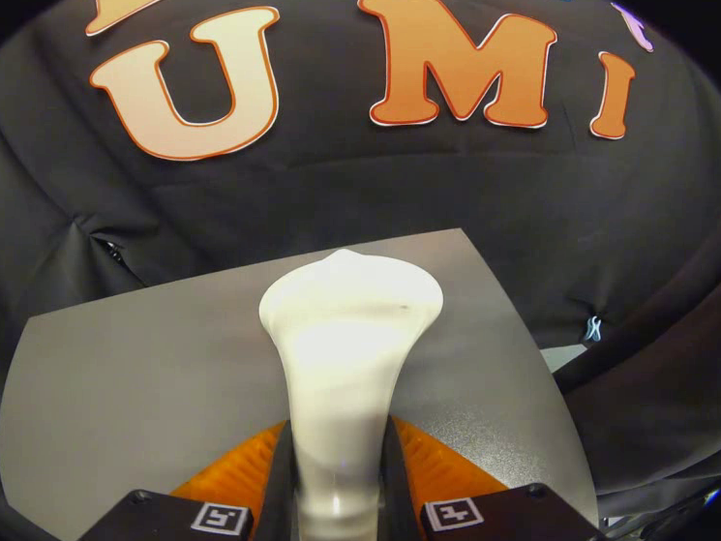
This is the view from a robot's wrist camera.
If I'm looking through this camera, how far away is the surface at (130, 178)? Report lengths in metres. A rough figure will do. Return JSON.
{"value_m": 0.53}

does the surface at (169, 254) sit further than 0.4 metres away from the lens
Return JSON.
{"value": true}

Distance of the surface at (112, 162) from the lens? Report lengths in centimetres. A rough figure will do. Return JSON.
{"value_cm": 48}

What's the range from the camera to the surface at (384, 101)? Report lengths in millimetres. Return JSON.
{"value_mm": 457}

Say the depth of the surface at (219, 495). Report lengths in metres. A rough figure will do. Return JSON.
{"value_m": 0.06}

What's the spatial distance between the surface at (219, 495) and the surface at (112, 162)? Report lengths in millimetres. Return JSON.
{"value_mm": 751}

